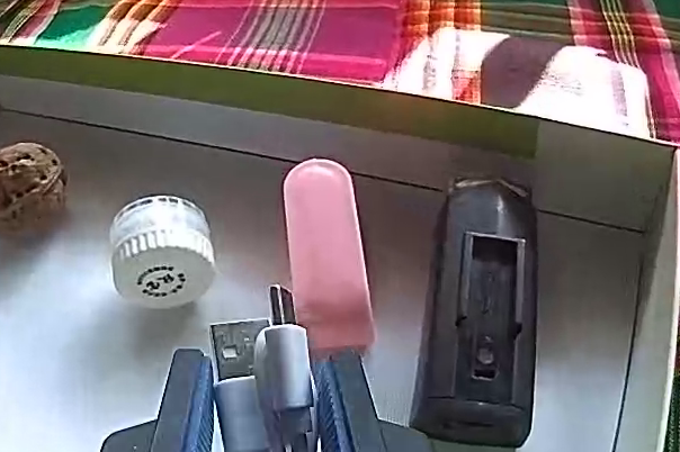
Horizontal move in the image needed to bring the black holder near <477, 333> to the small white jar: left.
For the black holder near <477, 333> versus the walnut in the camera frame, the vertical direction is down.
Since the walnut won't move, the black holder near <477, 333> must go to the left in the image to meet it.
